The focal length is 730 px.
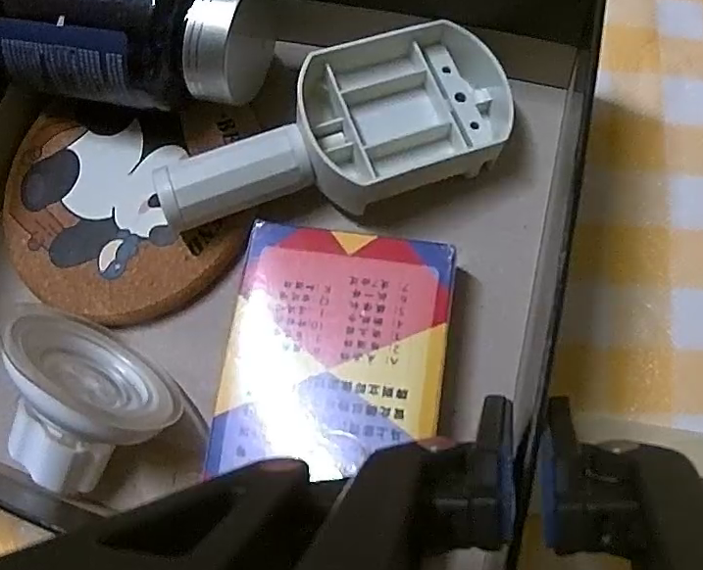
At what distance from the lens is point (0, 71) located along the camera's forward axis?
0.230 m

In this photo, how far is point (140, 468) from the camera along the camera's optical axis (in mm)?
211

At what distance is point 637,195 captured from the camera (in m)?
0.223

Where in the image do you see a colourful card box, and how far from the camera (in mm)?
[345,347], 197 mm

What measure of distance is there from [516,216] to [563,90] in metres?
0.050

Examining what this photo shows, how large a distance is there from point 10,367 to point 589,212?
180mm

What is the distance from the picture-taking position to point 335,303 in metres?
0.201

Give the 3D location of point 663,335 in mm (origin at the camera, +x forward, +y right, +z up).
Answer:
(207, 94, -16)

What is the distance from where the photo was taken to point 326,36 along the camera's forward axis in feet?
0.807

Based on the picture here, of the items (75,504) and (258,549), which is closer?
(258,549)

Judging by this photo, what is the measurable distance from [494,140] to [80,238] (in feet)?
0.453

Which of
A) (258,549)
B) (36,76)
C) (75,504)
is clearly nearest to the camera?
(258,549)

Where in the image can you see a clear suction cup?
[85,394]

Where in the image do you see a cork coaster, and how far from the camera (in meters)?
(104,219), 0.232 meters

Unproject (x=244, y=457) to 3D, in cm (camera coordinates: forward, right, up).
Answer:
(19.0, -3.0, -4.6)

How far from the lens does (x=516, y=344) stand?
211mm

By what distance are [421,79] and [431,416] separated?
0.105 m

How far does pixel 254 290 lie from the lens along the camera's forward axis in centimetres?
20.6

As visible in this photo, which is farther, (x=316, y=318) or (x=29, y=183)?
(x=29, y=183)

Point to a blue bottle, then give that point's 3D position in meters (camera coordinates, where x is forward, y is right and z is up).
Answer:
[115, 23], at (0.201, -0.074, 0.075)

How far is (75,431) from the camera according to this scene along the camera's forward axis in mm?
185
